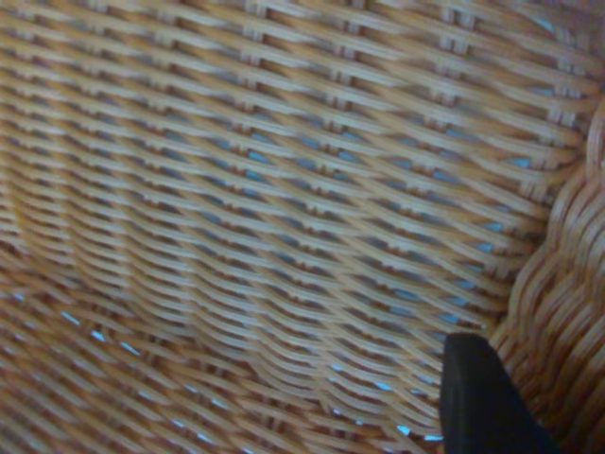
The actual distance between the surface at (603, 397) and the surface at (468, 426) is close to 0.042 meters.
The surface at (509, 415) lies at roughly 0.092 meters from the camera.
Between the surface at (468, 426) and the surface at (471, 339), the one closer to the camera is the surface at (468, 426).
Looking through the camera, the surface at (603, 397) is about 0.114 meters away.
